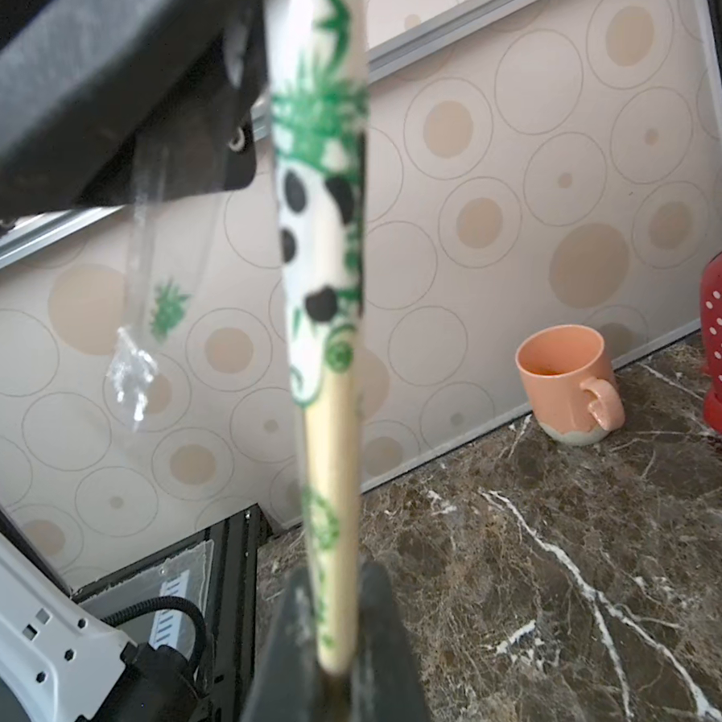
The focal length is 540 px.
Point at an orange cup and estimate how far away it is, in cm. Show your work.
Pixel: (568, 422)
Endpoints: (529, 398), (613, 372)
Span in the image = sqrt((613 - 529)^2 + (398 - 372)^2) = 88 px
True span ≈ 8.5 cm
Distance = focal length * true span / span in the image = 540 * 8.5 / 88 = 52.2 cm
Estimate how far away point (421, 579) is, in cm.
52.4
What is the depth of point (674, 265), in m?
0.70
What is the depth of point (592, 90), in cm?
61.8
